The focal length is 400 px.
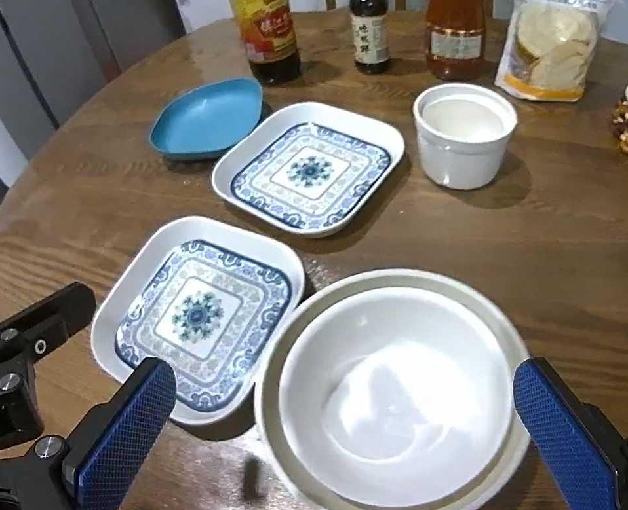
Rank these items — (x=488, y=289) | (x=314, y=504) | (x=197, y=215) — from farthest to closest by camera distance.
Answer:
1. (x=197, y=215)
2. (x=488, y=289)
3. (x=314, y=504)

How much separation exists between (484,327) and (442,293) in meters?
0.031

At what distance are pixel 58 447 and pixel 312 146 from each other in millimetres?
357

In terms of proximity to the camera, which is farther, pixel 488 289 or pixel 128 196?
pixel 128 196

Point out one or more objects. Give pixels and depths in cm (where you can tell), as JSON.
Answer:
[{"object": "white round cup-like bowl", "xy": [463, 132]}, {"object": "blue square dish", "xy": [208, 119], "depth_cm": 44.6}, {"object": "larger white bowl", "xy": [283, 455], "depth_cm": 18.1}]

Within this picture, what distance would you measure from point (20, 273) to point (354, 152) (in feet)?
1.258

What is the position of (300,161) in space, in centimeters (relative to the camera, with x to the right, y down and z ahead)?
(-1.3, -8.9, 37.8)

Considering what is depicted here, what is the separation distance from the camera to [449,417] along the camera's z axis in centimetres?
20.9

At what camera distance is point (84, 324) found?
144mm

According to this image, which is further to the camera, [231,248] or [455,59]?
[455,59]

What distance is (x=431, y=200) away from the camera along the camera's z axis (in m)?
0.330

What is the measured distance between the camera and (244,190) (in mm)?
366

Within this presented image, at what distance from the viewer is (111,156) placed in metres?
0.451

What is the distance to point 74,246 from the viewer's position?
0.369 m

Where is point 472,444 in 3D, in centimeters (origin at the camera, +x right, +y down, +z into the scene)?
(7.9, 9.8, 17.9)

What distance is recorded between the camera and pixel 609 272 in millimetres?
259

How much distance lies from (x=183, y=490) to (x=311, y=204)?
245 mm

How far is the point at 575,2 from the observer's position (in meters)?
0.293
